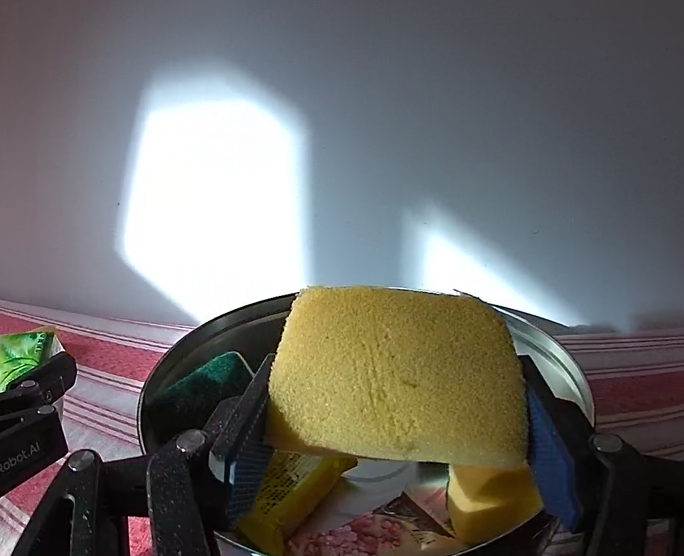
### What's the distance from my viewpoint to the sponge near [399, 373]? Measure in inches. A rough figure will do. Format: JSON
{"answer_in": 4}

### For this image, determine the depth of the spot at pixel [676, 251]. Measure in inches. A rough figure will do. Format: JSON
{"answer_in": 13}

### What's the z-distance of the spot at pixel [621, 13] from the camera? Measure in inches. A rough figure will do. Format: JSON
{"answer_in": 10}

